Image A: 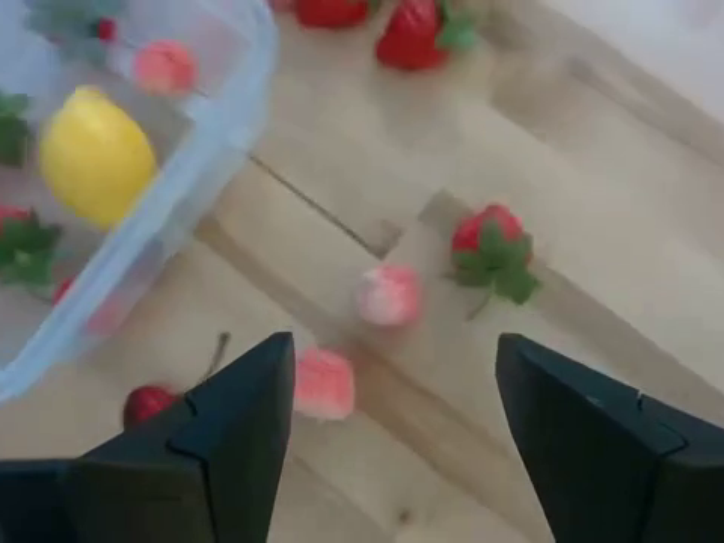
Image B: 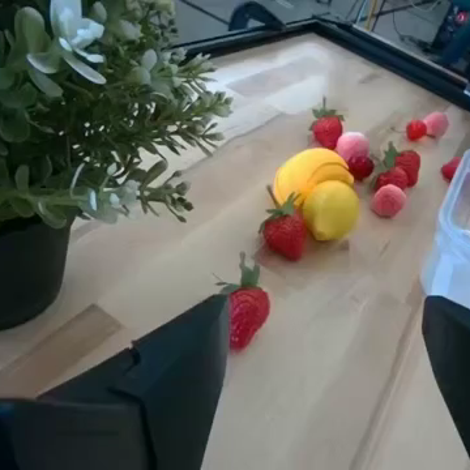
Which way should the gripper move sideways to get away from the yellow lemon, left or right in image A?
right
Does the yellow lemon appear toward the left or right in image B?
right
